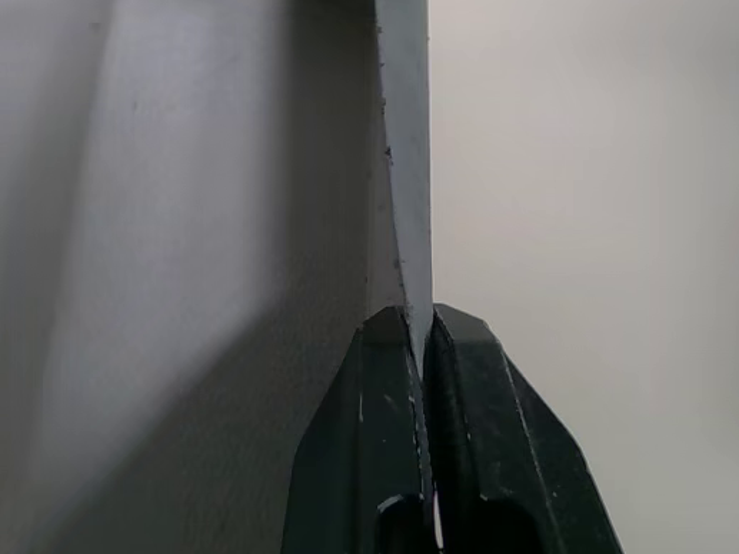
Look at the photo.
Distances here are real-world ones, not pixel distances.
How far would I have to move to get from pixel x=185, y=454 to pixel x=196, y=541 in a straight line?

1.3 centimeters

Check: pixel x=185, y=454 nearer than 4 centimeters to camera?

no

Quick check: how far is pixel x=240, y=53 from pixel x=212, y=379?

7.5 centimeters

